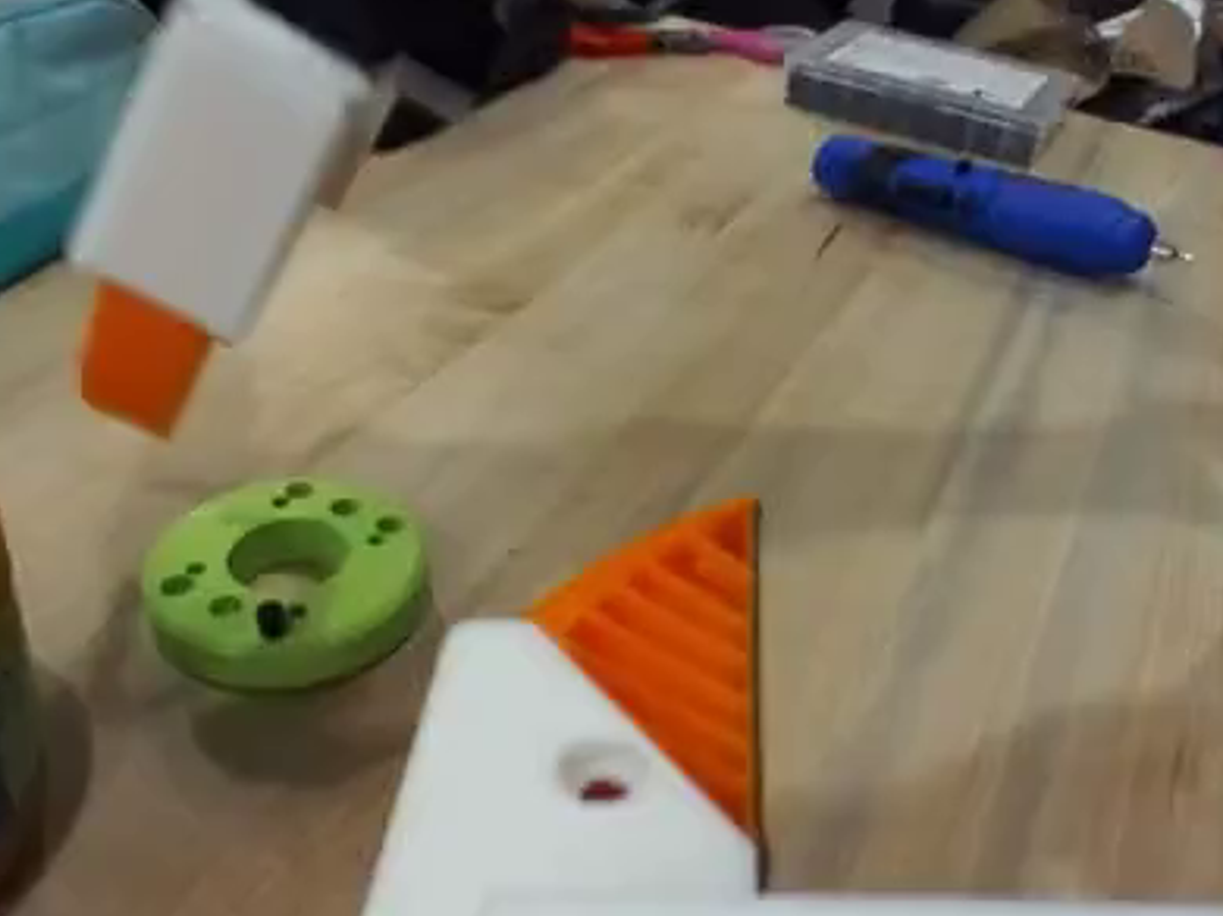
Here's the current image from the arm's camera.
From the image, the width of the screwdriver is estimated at 4.3 centimeters.
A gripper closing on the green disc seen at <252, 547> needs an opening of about 8.6 centimeters.
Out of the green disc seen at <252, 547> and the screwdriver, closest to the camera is the green disc.
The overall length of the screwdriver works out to 23.4 centimeters.
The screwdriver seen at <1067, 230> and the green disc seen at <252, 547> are 46.1 centimeters apart.
